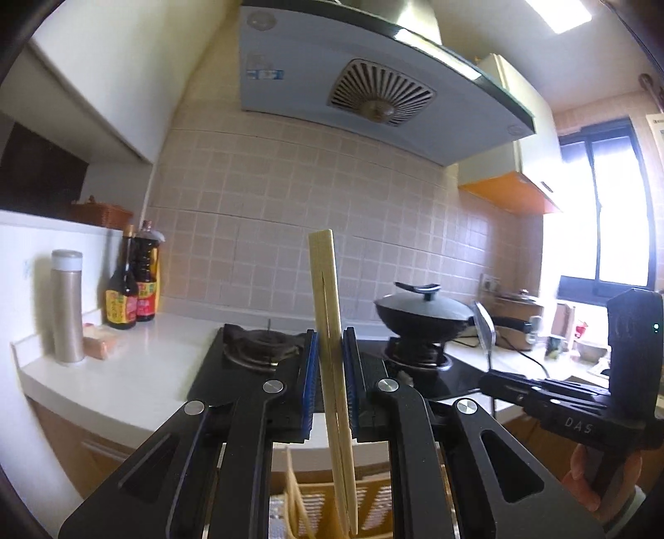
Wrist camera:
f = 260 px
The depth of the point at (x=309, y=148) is 84.1 centimeters.
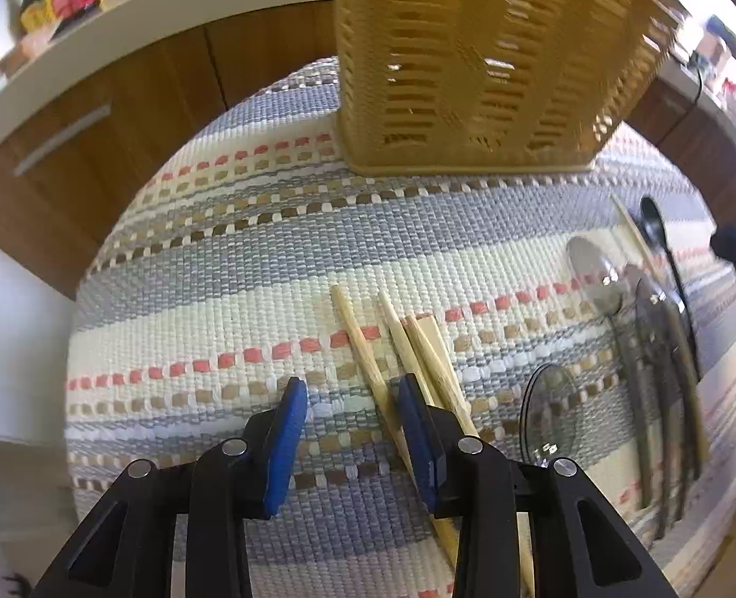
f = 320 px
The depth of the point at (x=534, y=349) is 13.7 centimeters.
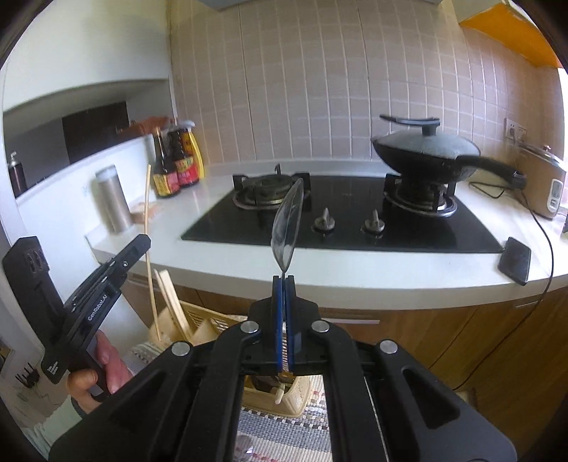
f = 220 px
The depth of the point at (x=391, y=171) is 71.2 centimeters.
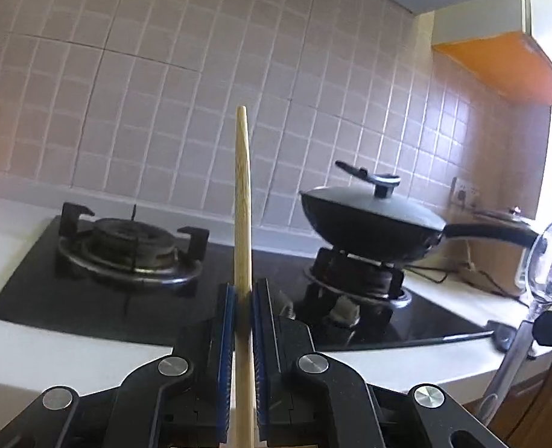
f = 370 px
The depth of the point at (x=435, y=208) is 113.2 centimeters.
